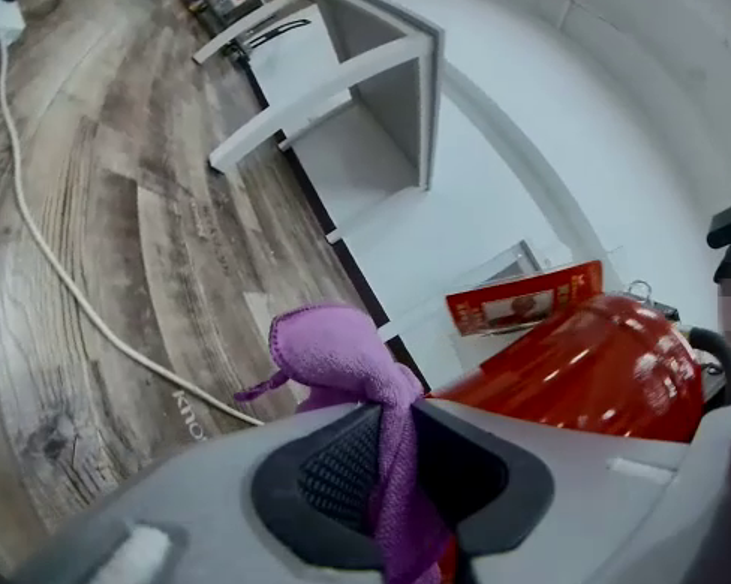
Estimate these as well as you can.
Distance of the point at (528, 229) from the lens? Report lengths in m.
It's about 1.172m away.
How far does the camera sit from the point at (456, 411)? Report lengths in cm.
Estimated at 8.9cm.
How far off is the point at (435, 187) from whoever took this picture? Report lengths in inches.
51.9in.
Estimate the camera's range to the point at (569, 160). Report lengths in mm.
Around 993mm.
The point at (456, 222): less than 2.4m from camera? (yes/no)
Yes.
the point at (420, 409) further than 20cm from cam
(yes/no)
No.
